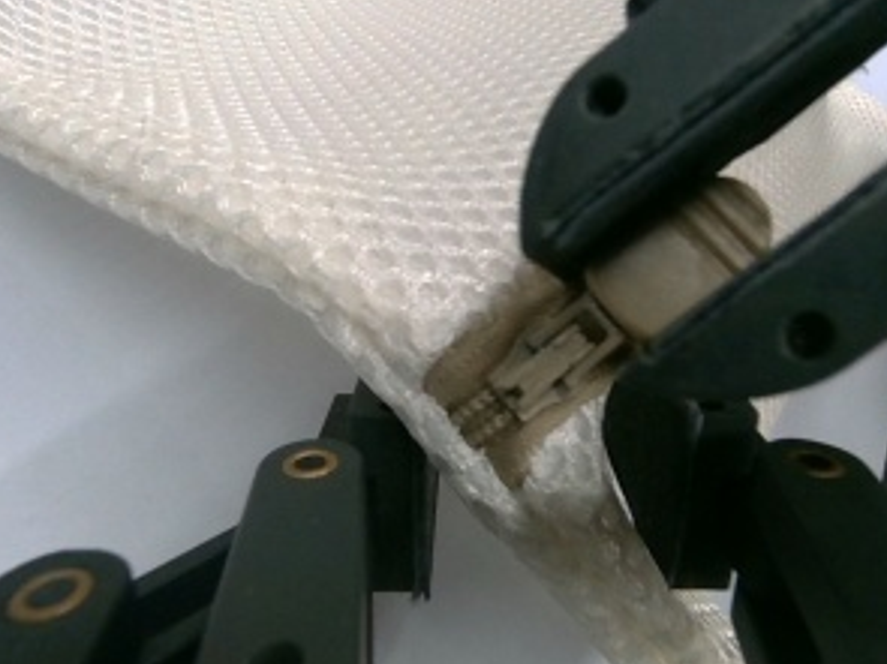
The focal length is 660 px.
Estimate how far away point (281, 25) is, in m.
0.12
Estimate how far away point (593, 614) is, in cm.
7.5
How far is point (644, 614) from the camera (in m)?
0.07
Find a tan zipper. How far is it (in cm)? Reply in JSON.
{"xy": [539, 359], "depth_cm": 6.2}
